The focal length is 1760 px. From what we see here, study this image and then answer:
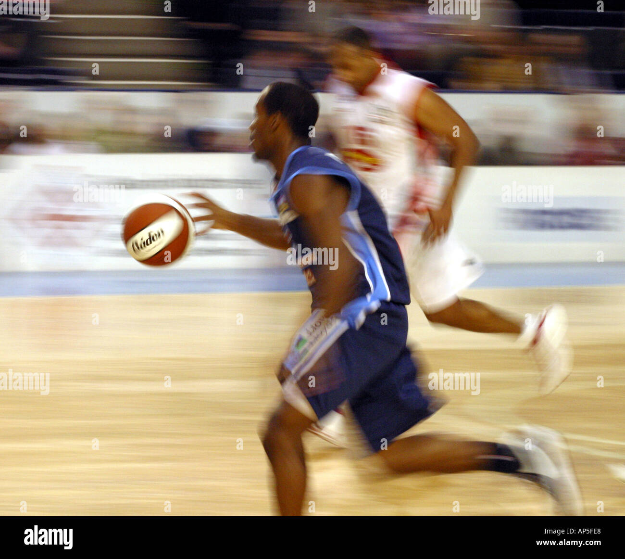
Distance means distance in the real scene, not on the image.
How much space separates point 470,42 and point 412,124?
13376mm

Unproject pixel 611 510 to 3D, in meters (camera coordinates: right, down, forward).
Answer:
(1.09, 0.84, 6.43)

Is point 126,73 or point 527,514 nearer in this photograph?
point 527,514

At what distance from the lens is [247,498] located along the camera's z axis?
6676 mm

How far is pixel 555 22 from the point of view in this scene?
2203 centimetres

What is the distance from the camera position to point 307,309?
792 centimetres

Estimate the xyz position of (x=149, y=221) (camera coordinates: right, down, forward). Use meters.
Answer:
(-0.62, -0.22, 6.72)

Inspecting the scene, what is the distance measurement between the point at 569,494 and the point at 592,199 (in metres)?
13.7

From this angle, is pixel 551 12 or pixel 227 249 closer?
pixel 227 249

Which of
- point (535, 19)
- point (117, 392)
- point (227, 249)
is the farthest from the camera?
point (535, 19)

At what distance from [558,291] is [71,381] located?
700 centimetres

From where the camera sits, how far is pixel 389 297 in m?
5.48

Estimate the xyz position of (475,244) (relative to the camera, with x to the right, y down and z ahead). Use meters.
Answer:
(1.77, -0.38, 19.16)

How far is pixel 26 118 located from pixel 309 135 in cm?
1283

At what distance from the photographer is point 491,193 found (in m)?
19.2

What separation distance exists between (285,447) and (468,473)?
5.82 ft

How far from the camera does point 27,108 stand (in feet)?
61.2

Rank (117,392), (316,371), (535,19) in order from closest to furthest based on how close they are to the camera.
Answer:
(316,371) → (117,392) → (535,19)

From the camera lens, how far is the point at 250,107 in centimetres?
1905

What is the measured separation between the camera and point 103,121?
1856 cm

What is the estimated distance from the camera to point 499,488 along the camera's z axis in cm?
691

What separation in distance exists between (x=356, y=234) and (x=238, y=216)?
867 mm

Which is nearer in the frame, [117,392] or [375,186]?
[375,186]
